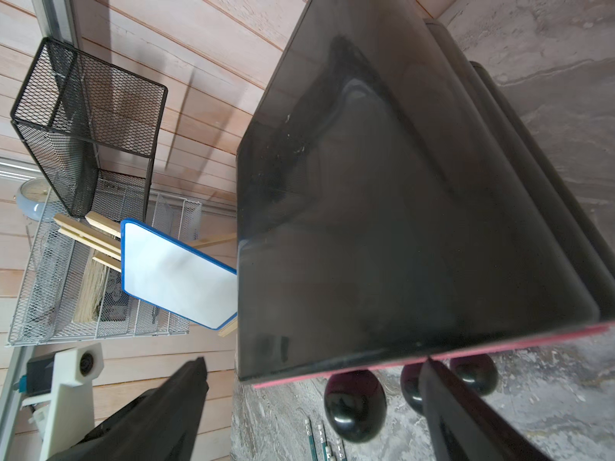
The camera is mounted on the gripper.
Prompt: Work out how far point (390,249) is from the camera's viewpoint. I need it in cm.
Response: 9.7

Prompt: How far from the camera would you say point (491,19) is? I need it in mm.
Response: 246

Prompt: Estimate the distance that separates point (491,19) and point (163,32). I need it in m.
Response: 0.391

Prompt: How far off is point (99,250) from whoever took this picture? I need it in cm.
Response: 43.1

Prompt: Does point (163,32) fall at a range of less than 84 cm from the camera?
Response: Yes.

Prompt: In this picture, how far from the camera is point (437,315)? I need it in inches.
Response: 3.1

